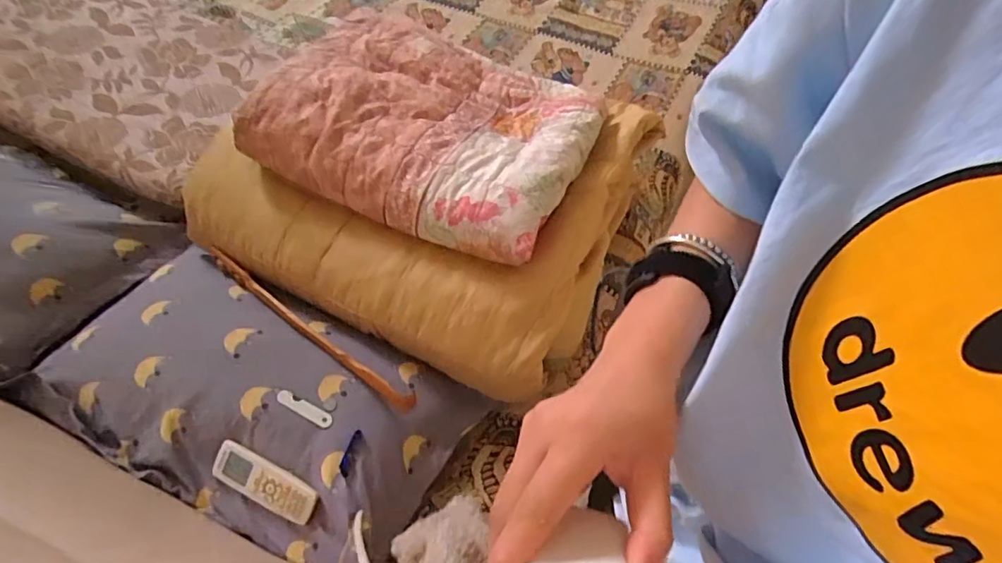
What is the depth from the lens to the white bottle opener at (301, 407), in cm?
76.6
